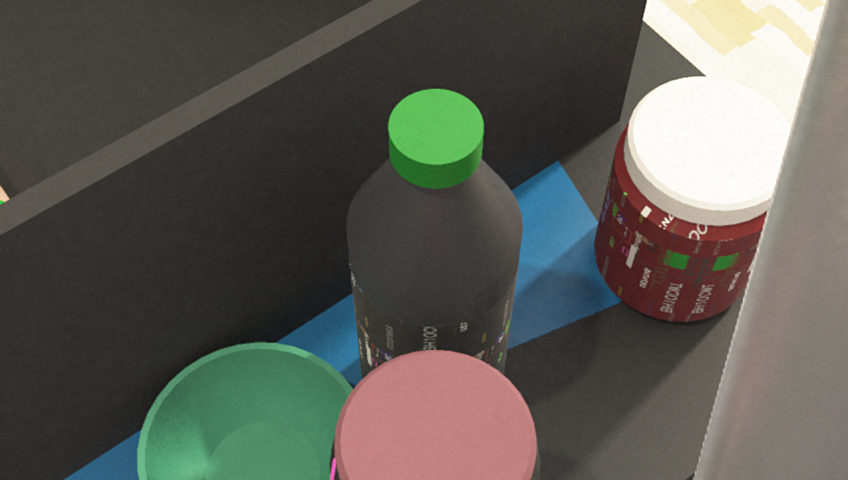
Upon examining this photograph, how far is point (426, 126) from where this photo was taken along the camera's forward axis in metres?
0.359

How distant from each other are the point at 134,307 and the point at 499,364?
147 millimetres

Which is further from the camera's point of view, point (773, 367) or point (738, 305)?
point (738, 305)

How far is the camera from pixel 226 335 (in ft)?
1.617

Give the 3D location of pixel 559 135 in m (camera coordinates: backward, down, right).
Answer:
(-0.563, -0.052, 0.067)

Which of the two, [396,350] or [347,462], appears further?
[396,350]

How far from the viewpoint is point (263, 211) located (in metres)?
0.443

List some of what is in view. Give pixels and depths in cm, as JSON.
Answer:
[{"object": "jar", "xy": [689, 197], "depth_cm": 45.4}]

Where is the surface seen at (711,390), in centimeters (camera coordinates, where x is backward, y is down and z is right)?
(-51.4, 6.8, 13.0)

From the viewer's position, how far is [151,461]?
465 millimetres

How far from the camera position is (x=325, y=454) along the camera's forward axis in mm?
490

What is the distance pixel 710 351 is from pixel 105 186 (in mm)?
289

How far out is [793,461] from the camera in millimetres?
265

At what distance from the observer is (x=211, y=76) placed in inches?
23.98

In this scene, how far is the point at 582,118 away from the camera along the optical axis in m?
0.566

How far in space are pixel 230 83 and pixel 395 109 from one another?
6.5 centimetres

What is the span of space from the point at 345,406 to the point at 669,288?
0.654 feet

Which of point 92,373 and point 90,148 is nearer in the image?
point 92,373
